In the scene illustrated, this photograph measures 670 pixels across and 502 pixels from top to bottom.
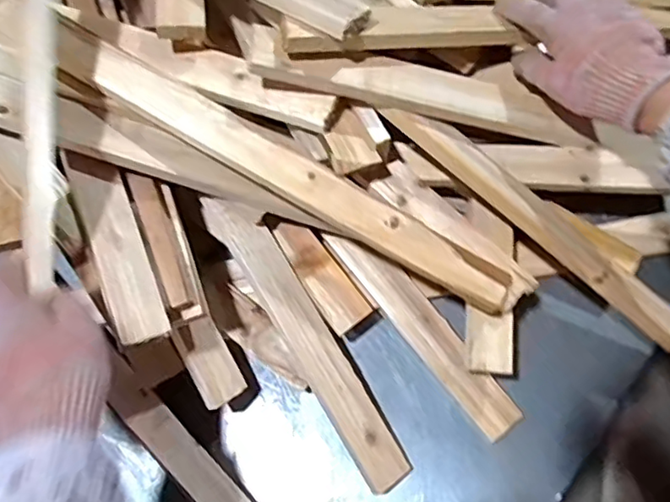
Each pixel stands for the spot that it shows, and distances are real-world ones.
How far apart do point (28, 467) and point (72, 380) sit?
0.181ft

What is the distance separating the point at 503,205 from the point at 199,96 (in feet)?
0.924

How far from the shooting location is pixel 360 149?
1.685ft

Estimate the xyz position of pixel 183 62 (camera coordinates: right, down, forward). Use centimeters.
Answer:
(-13.1, -16.3, 51.4)

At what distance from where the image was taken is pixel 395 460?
539 millimetres

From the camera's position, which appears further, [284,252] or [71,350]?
[284,252]

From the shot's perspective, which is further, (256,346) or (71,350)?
(256,346)

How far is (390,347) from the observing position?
0.593 m

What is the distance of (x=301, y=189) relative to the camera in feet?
1.641

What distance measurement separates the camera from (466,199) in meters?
0.598

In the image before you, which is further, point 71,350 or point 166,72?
point 166,72

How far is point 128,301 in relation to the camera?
46.4cm

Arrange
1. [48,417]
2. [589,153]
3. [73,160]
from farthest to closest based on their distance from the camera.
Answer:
[589,153]
[73,160]
[48,417]

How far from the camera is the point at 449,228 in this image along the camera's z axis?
0.537 m

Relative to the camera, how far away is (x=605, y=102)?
47.9 cm

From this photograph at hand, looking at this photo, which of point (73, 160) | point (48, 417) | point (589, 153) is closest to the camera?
point (48, 417)

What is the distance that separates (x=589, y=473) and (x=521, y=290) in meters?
0.848

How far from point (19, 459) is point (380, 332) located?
34.4 cm

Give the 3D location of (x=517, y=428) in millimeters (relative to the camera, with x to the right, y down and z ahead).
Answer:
(174, 169, 561)

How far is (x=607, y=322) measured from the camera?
0.592 meters

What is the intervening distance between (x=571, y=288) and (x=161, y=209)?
41.1 cm

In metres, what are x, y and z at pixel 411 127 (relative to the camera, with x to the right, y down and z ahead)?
(0.067, -0.109, 0.522)

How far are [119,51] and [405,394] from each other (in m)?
0.407
